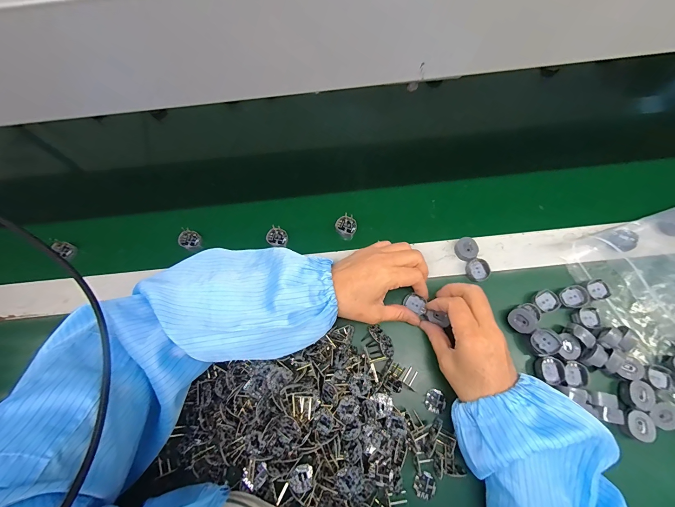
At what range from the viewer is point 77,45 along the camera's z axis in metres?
0.156

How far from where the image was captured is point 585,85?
0.769 m

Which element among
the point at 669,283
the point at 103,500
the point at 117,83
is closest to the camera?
the point at 117,83

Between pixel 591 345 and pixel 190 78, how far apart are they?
471 millimetres

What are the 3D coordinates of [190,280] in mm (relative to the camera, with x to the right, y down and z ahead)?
(-166, 31, 339)

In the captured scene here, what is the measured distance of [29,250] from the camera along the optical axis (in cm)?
41.3

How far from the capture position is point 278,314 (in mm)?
296

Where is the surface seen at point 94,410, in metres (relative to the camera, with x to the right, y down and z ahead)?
(-0.191, 0.123, 0.236)

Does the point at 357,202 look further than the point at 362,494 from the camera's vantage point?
Yes

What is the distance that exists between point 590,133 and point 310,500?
113.4 centimetres

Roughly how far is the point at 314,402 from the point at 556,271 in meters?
0.335

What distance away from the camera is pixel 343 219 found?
1.375 ft

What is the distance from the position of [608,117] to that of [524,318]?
2.863 ft

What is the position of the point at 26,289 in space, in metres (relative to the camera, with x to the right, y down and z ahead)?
(-0.425, 0.049, 0.410)

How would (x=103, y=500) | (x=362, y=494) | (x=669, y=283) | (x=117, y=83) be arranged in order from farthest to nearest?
(x=669, y=283) → (x=362, y=494) → (x=103, y=500) → (x=117, y=83)

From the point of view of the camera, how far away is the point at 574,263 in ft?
1.244

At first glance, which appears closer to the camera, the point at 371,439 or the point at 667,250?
the point at 371,439

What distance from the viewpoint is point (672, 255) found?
37.3 centimetres

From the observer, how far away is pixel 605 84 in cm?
77.2

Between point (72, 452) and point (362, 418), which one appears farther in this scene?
point (362, 418)

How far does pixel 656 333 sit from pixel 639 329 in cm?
1.9

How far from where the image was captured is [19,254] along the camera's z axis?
421 millimetres

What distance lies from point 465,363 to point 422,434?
0.347ft
